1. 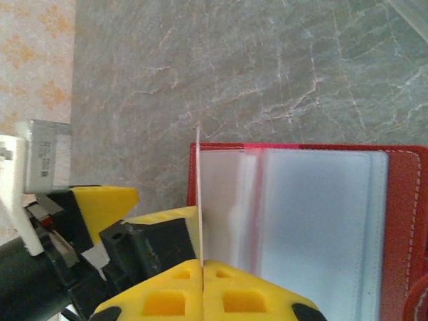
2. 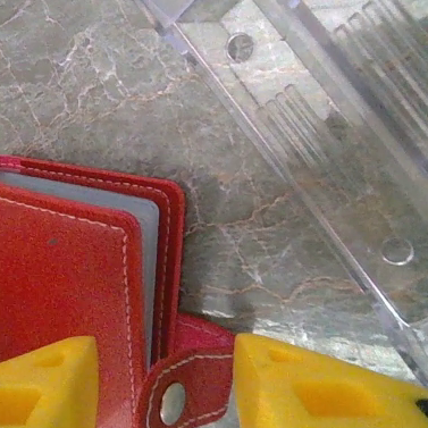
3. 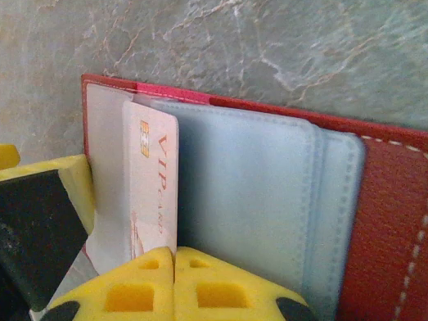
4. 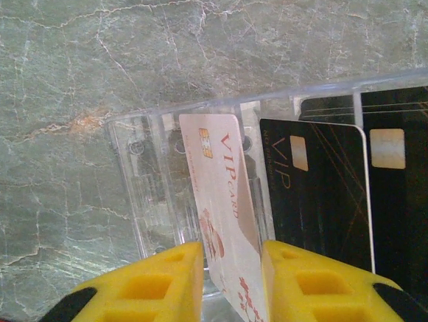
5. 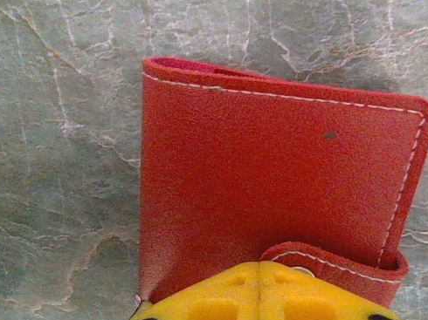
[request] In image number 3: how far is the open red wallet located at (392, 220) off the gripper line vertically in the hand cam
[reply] Go 0.035 meters up.
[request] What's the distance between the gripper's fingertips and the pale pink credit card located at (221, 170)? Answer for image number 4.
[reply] 0.029 meters, roughly.
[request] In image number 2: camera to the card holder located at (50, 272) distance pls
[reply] It's roughly 0.116 meters from the lens.
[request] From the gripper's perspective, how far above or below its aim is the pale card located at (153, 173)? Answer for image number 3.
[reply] Just 0.018 meters up.
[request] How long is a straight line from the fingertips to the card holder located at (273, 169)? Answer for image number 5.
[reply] The card holder located at (273, 169) is 0.030 meters away.
